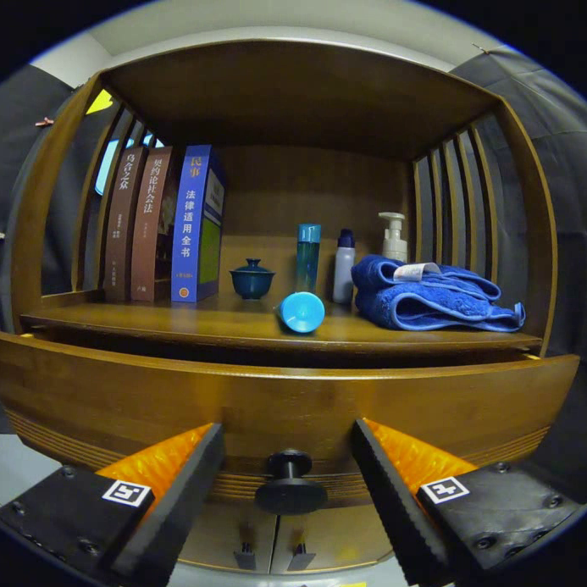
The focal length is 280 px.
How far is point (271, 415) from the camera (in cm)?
14.0
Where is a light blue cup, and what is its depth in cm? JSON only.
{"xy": [301, 312], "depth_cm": 21.8}
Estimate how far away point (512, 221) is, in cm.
61.7
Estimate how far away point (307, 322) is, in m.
0.217
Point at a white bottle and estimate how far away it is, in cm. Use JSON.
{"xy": [344, 268], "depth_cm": 43.3}
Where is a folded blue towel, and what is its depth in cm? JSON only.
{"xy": [429, 296], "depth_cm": 23.8}
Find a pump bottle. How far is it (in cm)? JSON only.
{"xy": [391, 237], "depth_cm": 43.6}
